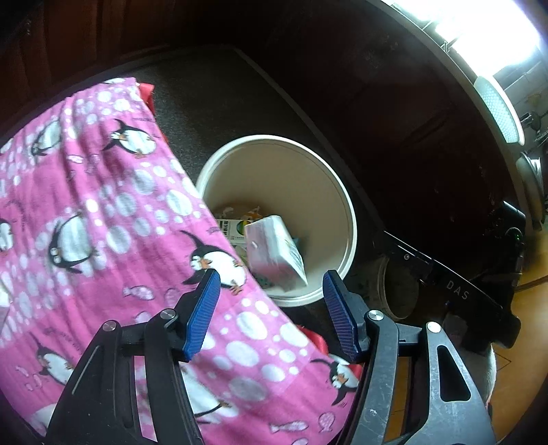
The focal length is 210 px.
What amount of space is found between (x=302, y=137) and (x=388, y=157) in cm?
44.3

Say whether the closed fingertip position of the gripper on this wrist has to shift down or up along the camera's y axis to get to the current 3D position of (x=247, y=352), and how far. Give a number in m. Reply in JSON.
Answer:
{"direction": "down", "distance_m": 0.056}

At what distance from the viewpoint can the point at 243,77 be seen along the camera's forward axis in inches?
39.76

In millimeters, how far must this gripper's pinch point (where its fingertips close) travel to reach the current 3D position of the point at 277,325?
50

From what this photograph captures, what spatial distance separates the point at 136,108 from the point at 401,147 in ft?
2.957

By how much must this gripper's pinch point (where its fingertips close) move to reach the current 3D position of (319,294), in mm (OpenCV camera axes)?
(68, 64, 148)

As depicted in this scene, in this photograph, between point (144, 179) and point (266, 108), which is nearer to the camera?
point (144, 179)

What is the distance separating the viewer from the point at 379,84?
0.630 metres

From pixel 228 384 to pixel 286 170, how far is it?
14.10 inches

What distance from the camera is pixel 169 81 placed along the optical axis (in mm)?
820

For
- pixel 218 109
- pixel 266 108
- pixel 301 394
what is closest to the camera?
pixel 301 394

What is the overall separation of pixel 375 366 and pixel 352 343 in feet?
0.058

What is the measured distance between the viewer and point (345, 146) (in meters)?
0.939

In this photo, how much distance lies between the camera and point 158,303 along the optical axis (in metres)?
0.128

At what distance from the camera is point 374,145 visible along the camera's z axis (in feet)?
2.664

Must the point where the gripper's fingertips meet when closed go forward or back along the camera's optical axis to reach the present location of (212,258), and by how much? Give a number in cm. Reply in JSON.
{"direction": "forward", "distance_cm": 2.8}

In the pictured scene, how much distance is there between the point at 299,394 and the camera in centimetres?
11.3

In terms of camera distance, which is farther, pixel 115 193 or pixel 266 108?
pixel 266 108

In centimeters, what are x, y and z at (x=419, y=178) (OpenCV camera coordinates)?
(62.5, -19.4, 71.9)

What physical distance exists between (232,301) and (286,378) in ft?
0.235

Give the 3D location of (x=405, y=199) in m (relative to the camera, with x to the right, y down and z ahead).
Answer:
(0.612, -0.112, 0.820)

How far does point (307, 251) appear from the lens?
449 mm

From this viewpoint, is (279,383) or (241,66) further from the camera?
(241,66)

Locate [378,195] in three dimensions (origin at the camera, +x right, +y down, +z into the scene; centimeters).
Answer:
(52.2, -14.1, 93.0)

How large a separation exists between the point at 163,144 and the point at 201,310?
0.162m

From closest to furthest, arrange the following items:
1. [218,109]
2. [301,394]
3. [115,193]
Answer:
1. [301,394]
2. [115,193]
3. [218,109]

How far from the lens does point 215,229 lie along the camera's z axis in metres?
0.175
